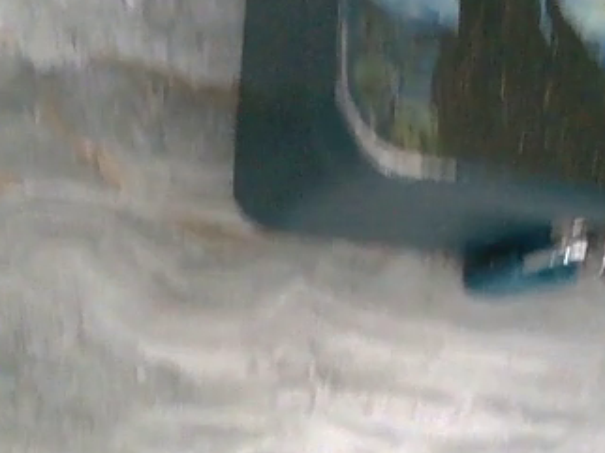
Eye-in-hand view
The Euclidean distance from the padlock seen at x=528, y=260 to the box seen at x=600, y=4 measures 6.9 cm.
The distance of the point at x=487, y=318 from the point at x=436, y=264 is about 2.4 cm.
The padlock seen at x=528, y=260 lies at roughly 19.5 cm from the camera.
Between the point at x=436, y=264 and the point at x=500, y=15, the one more in the foreground is the point at x=500, y=15.
The actual distance between the point at x=521, y=390 and the point at x=500, y=15 is close to 12.2 cm.
